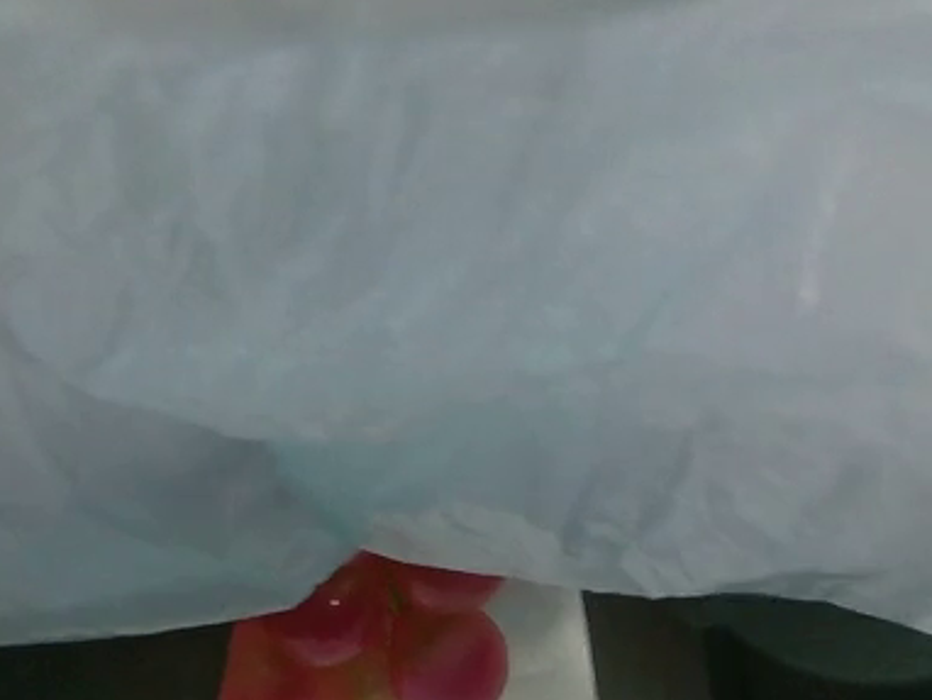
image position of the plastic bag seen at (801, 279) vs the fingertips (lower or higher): higher
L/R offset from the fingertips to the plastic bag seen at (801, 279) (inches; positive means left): -2.6
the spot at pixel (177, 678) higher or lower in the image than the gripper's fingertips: lower
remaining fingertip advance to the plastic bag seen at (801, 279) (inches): 1.1
